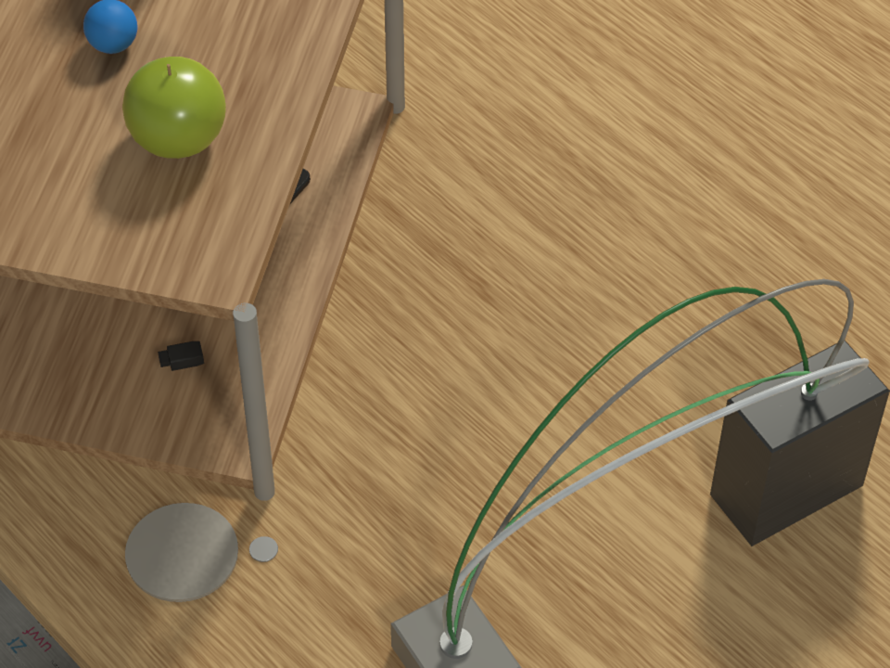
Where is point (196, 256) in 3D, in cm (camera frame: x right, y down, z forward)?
(-18.6, -5.8, 166.1)

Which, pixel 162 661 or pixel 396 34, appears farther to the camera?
pixel 396 34

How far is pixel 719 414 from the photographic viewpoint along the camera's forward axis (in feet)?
5.12

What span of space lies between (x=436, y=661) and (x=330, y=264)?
1.369ft

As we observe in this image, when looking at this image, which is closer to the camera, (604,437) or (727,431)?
(727,431)

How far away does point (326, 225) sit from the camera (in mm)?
1976

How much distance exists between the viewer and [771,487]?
172.9 cm

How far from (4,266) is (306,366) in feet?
1.07

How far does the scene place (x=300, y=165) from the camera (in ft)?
5.65

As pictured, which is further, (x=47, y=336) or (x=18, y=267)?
(x=47, y=336)

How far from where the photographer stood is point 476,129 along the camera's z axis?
2.06 meters

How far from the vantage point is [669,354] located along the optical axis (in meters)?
1.57

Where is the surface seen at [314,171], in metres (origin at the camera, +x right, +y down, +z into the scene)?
(-0.118, -0.147, 2.014)

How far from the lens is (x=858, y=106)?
2.08m

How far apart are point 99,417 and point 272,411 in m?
0.14

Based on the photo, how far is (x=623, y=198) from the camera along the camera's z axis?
2014 millimetres

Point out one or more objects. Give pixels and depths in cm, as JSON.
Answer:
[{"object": "plug", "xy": [182, 355], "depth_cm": 187.1}, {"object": "coaster", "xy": [182, 552], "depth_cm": 178.3}]

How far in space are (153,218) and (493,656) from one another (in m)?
0.42
